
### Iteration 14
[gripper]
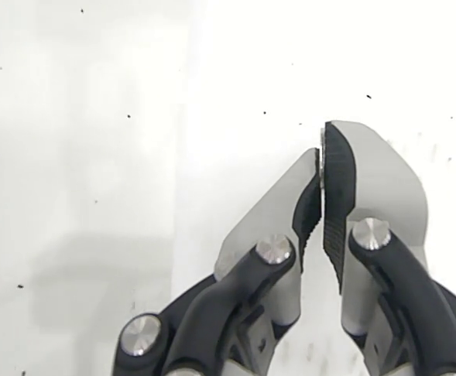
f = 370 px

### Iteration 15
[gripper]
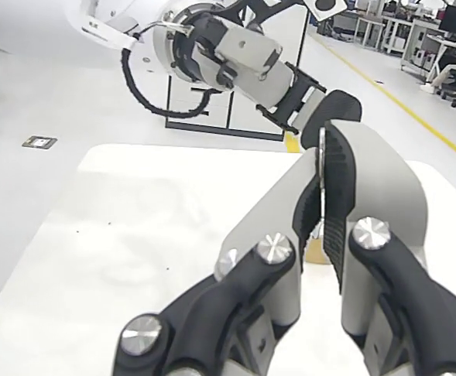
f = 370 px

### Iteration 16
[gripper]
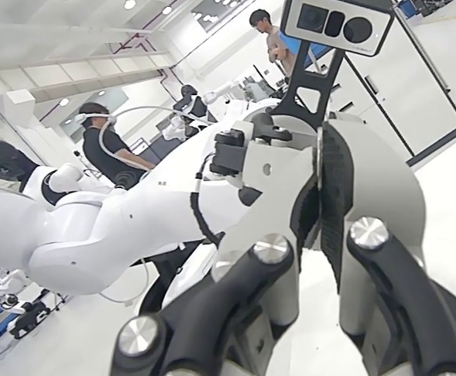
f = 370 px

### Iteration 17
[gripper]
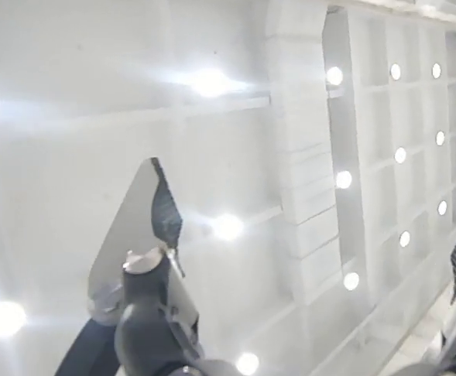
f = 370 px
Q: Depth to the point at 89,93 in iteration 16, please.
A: 256 inches
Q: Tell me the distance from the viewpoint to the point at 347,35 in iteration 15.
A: 234 inches
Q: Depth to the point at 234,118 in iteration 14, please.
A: 7 inches
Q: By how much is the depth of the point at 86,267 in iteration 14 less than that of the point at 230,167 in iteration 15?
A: 17 inches
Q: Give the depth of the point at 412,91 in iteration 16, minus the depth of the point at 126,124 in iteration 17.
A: -130 inches
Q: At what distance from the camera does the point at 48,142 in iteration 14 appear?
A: 7 inches
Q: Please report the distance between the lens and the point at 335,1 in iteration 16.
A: 8 inches
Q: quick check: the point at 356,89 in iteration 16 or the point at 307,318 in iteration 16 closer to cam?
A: the point at 307,318 in iteration 16
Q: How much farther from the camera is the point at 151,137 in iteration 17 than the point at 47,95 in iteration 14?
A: 204 inches
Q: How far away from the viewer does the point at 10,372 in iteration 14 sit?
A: 7 inches
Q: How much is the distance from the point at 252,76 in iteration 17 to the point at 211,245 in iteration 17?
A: 107 inches
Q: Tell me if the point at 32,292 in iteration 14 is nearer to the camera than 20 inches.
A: yes
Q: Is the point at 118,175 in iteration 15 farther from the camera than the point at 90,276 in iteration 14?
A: yes
